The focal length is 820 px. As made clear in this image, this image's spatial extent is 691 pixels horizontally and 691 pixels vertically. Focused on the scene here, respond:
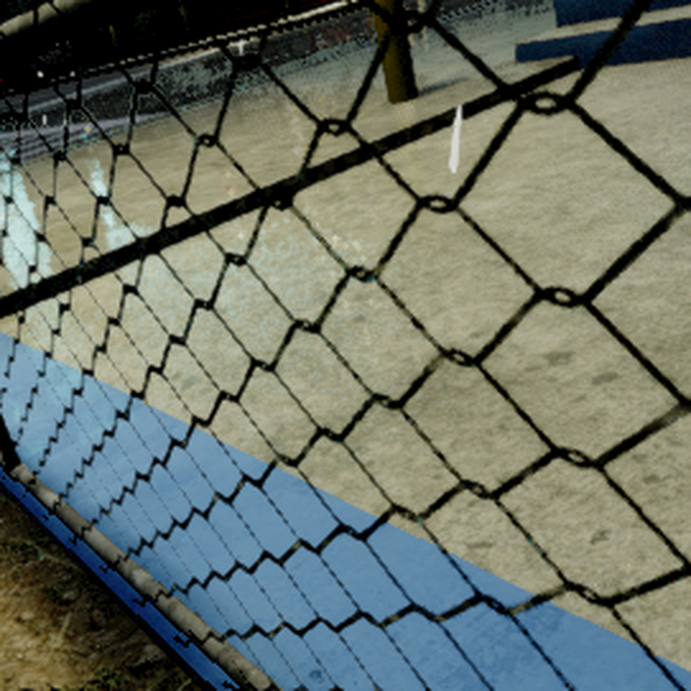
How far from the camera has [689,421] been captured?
1847 millimetres

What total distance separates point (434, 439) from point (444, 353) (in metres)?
1.39

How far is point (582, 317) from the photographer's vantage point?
2412 millimetres

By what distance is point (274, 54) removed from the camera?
19.3 metres

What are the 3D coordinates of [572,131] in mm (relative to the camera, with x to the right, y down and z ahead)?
(1108, -1088, 4490)

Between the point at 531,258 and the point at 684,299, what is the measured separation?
24.2 inches

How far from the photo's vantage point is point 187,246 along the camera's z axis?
161 inches

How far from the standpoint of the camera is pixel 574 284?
8.66 feet

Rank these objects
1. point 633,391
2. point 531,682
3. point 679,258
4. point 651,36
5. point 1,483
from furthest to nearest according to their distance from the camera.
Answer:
1. point 651,36
2. point 679,258
3. point 1,483
4. point 633,391
5. point 531,682

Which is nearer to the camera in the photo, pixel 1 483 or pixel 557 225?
pixel 1 483

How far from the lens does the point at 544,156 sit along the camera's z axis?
163 inches

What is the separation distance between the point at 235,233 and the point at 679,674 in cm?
321

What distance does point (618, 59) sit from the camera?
5.91 meters

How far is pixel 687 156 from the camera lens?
11.9 feet

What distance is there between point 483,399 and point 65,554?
3.55 ft

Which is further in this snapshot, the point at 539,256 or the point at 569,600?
the point at 539,256

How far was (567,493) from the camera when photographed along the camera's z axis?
169 cm

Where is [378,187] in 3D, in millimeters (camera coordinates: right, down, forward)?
(135, -809, 4325)

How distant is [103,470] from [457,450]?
3.01ft

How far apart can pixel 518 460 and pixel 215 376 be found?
1057 millimetres

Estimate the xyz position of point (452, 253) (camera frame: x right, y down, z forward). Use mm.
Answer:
(364, -333, 3130)

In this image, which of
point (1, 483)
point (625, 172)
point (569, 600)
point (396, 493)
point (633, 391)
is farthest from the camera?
point (625, 172)

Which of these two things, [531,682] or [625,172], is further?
[625,172]
